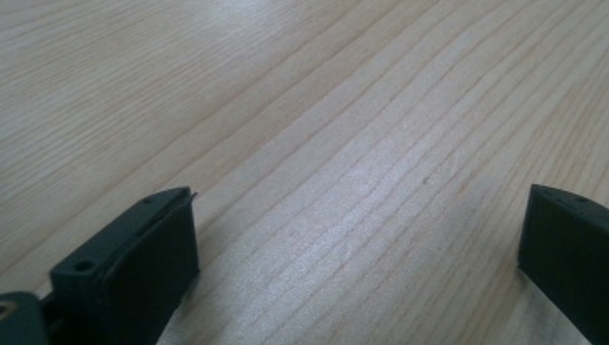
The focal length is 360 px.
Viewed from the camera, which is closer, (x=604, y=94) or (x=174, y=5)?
(x=604, y=94)

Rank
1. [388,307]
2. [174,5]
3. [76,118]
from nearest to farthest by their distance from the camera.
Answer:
[388,307] < [76,118] < [174,5]

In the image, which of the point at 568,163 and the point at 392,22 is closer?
the point at 568,163

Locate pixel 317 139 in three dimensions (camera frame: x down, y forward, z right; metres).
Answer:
(-0.010, 0.118, 0.004)

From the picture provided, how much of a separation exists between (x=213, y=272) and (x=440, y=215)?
0.067 metres

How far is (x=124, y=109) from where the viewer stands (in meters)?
0.125

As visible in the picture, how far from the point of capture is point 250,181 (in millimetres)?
111

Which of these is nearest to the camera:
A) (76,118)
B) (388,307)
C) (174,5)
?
(388,307)

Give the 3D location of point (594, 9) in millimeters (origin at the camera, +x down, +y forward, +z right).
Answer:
(-67, 145, 120)

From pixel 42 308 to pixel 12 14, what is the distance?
0.143m

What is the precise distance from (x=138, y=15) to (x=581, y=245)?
6.33 inches

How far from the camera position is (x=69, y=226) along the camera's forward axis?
0.106 metres

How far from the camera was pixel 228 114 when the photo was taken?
0.404 feet

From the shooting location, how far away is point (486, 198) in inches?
4.23

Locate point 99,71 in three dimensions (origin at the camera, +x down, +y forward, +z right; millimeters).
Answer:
(-36, 133, -73)

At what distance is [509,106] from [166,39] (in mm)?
127

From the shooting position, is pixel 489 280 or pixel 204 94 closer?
pixel 489 280

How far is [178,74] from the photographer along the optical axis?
0.431 feet

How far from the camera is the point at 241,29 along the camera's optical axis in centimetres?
14.2

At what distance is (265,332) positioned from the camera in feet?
0.301

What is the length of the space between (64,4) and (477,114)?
0.538 feet

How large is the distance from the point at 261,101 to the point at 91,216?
0.063m

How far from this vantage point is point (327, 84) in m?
0.128
